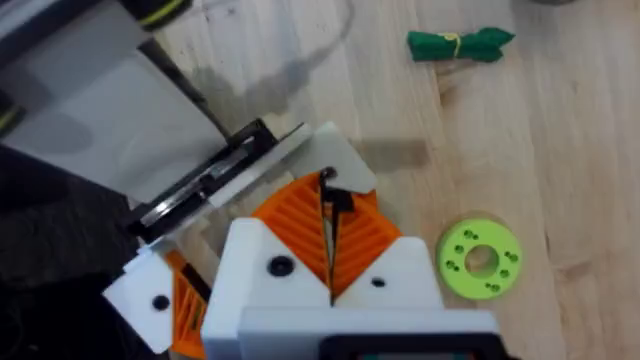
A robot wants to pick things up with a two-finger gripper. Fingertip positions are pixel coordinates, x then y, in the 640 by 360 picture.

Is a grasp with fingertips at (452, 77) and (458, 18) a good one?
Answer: Yes

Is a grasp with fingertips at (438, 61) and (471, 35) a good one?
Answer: No

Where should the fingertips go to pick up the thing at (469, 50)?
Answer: [[454, 68], [455, 27]]

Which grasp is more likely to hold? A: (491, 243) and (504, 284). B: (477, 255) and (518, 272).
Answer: B

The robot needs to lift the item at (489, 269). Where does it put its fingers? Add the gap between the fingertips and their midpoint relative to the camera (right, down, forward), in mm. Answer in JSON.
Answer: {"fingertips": [[439, 297], [480, 253]], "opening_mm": 68, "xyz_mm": [152, 114, 410]}

